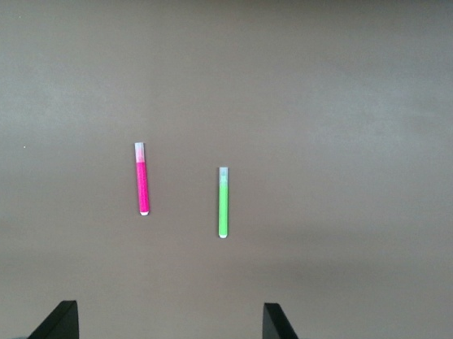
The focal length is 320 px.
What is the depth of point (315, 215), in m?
0.60
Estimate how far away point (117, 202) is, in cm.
58.6
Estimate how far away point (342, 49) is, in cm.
55.6
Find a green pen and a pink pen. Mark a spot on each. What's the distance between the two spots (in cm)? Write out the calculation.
Green pen: at (224, 171), depth ≈ 57.9 cm
Pink pen: at (139, 145), depth ≈ 56.9 cm
Gap in the image plane ≈ 16.0 cm
Depth gap = 57.9 - 56.9 = 1.0 cm
Straight-line distance = sqrt(gap in the image plane^2 + depth gap^2) = sqrt(16.0^2 + 1.0^2) = 16.0 cm
